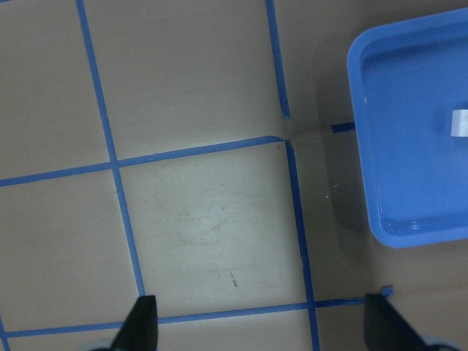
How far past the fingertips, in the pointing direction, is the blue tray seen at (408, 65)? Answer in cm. approximately 27.6 centimetres
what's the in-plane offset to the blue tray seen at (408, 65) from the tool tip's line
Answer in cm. 19.6 centimetres right, 16.4 centimetres up
